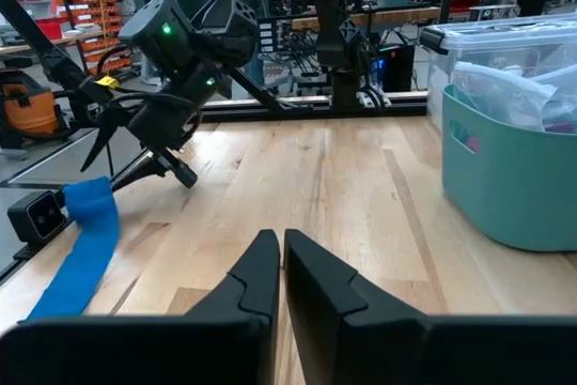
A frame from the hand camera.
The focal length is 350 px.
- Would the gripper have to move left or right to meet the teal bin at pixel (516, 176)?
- Right.
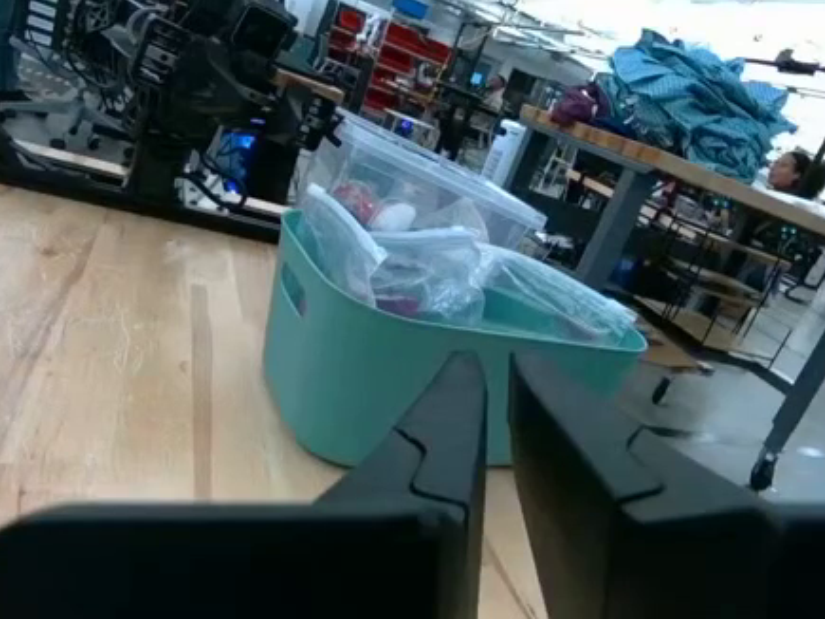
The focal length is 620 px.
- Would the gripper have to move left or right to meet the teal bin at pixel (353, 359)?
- Left.
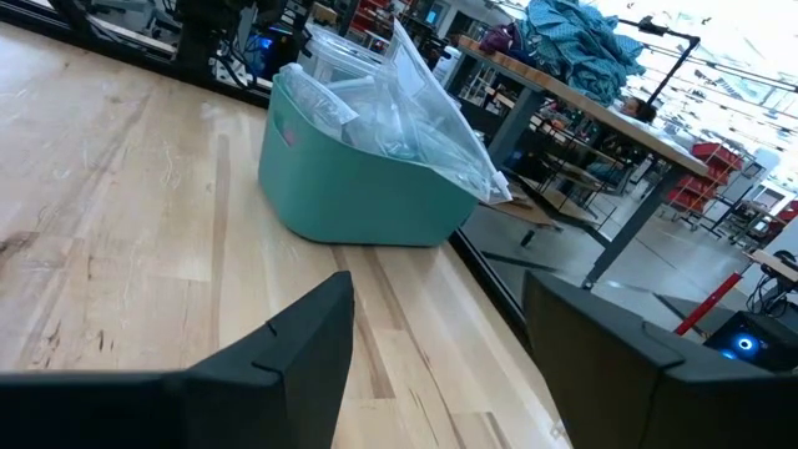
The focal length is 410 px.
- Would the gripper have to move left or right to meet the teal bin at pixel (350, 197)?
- Left.
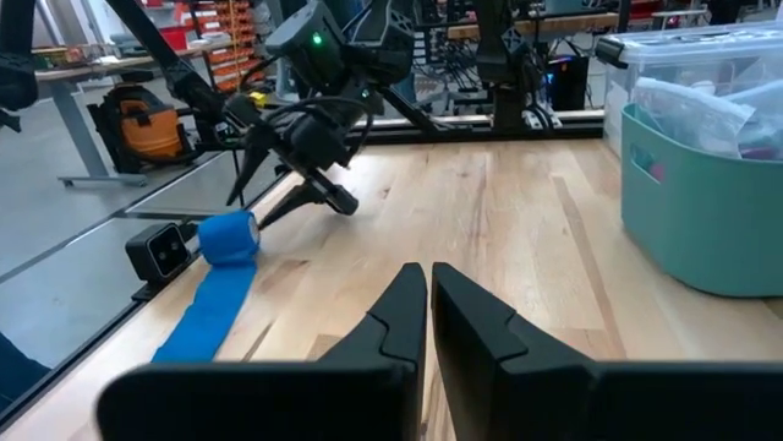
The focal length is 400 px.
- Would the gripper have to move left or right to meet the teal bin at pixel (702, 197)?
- Right.
